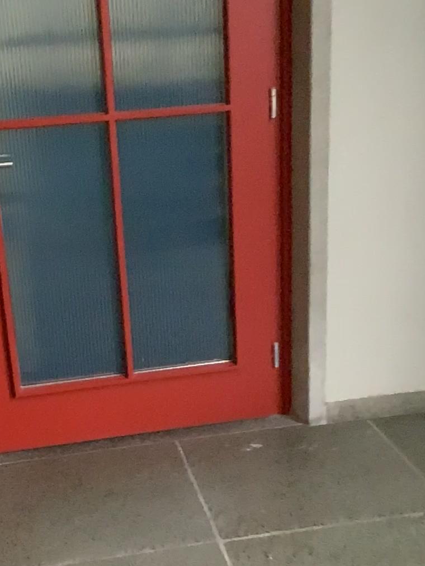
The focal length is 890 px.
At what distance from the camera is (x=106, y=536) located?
2502mm

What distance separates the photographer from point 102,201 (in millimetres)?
2845

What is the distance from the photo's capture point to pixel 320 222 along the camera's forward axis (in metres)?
2.99

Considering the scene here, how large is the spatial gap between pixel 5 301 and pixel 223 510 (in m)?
0.96

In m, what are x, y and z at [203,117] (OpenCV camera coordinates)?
(-0.03, -0.53, 2.86)

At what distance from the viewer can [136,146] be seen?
2.83 meters

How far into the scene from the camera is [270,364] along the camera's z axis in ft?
10.3

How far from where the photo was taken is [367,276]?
3087mm

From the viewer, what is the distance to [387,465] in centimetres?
286

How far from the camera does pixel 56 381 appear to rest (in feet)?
9.78

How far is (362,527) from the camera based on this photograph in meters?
2.52

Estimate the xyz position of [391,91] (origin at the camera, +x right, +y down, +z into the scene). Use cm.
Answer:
(57, -61, 292)

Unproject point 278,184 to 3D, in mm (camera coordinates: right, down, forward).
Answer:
(216, -323, 2962)

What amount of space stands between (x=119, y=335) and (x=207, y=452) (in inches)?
19.4
